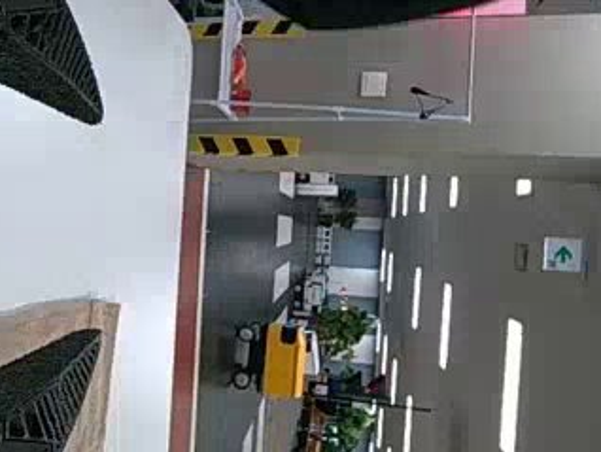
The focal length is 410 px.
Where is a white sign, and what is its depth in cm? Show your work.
Location: (562, 244)
Edges: (563, 239), (563, 271)
Size in the image = 271 − 239 = 32 px
Real size ≈ 21.6 cm
Distance = focal length × real size ÷ size in the image = 410 × 21.6 ÷ 32 = 276.8 cm
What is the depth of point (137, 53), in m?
0.452
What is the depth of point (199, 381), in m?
3.324
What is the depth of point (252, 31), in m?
2.201
